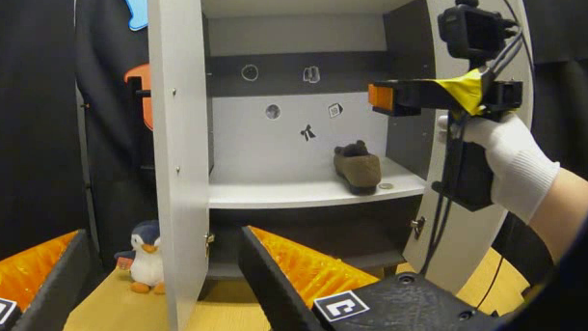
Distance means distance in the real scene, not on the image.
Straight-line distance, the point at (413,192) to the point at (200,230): 41.3 centimeters.
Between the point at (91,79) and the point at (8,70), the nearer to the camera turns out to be the point at (8,70).
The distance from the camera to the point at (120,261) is 71.6 centimeters.
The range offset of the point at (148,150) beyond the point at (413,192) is 41.7 centimeters.
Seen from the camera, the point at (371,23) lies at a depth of 73.2 centimeters.
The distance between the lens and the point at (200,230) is 47.3 centimeters.
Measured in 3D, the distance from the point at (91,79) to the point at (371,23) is 94.3 centimeters.
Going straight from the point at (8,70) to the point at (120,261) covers 69.1 centimeters.
